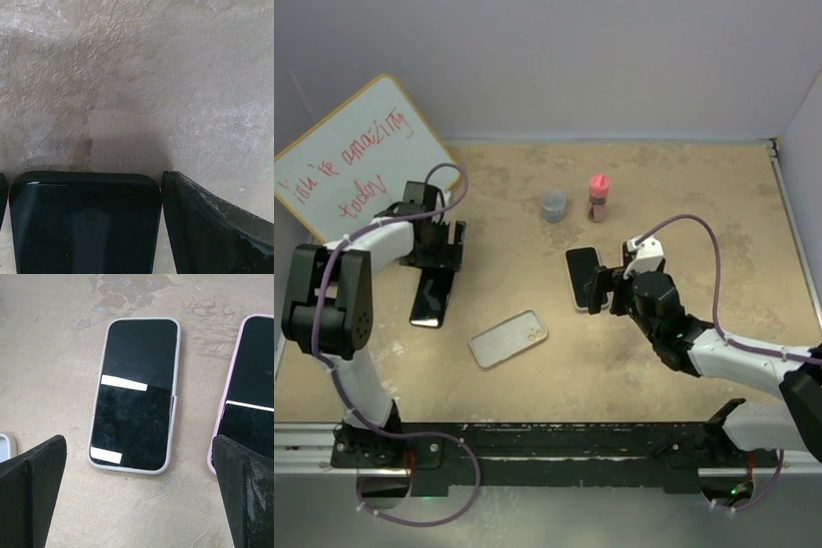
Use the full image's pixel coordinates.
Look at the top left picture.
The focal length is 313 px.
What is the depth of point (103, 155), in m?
0.146
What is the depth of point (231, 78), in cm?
13.3
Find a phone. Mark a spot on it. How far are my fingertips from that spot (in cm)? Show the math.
Where the fingertips would meet: at (85, 179), depth ≈ 14.8 cm
Phone: at (83, 239), depth ≈ 15.2 cm
Forward = object depth - fingertip depth = 15.2 - 14.8 = 0.4 cm
Right of the fingertips ≈ -0.1 cm
Down from the fingertips ≈ 3.0 cm
Straight-line distance = √(forward² + right² + down²) = √(0.4² + (-0.1)² + 3.0²) = 3.0 cm
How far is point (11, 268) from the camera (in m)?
0.172
